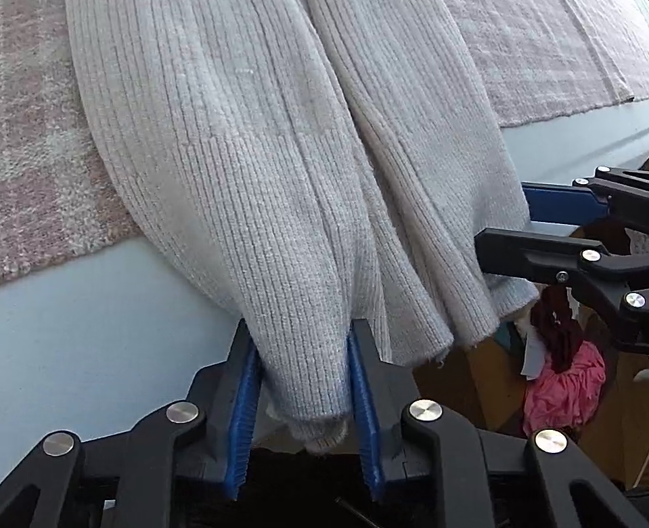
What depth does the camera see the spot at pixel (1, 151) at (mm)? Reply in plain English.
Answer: The camera is 93 mm from the spot at pixel (1, 151).
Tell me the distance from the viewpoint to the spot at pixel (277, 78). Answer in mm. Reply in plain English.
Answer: It's about 124 mm away.
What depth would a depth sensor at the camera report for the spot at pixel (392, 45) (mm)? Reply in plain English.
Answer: It's roughly 155 mm from the lens.
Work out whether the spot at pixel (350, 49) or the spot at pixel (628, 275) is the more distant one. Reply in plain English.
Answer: The spot at pixel (350, 49) is the more distant one.
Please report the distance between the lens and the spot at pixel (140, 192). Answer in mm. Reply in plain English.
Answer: Depth: 114 mm.
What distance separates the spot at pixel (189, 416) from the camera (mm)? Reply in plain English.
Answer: About 72 mm.
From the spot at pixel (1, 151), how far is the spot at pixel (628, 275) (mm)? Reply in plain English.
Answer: Estimated: 211 mm.
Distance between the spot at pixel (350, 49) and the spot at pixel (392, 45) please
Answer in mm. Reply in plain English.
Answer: My estimate is 23 mm.
